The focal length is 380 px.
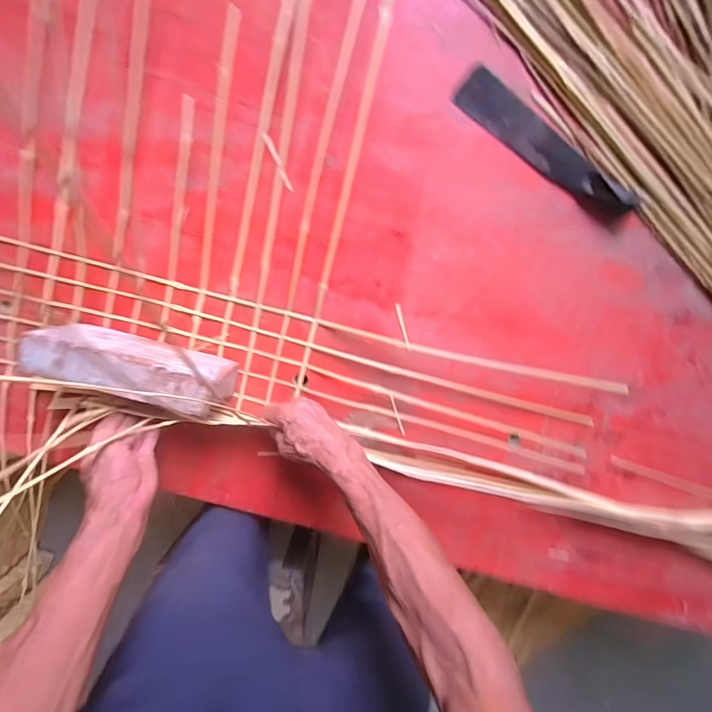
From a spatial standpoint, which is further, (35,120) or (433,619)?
(35,120)

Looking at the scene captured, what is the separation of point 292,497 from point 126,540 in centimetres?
24.3

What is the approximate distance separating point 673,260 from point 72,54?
839 millimetres

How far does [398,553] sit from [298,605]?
570 millimetres

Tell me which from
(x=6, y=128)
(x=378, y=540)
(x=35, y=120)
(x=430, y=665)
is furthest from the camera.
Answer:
(x=6, y=128)

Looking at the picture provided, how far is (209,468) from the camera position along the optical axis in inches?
24.06

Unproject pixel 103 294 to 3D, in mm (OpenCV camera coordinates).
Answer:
(-359, -89, 550)

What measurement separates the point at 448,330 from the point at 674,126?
0.388m

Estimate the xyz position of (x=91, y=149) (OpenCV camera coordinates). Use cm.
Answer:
(-34.9, -27.4, 50.5)

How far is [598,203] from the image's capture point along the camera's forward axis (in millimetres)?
494

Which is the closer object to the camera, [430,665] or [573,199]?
[430,665]

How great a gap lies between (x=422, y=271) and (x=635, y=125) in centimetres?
33.3

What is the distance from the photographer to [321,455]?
1.466ft

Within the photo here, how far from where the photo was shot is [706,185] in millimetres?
486

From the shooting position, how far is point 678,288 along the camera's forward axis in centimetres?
52.1

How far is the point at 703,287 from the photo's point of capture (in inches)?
20.68

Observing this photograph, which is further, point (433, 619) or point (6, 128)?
point (6, 128)

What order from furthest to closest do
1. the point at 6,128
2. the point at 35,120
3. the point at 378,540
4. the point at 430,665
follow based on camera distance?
the point at 6,128, the point at 35,120, the point at 378,540, the point at 430,665

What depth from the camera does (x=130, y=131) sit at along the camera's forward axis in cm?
49.0

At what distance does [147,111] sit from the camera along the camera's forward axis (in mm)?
489

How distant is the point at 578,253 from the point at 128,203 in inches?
24.24

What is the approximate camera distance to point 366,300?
54.5 cm

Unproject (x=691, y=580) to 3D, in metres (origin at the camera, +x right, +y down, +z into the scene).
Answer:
(0.510, 0.340, 0.581)
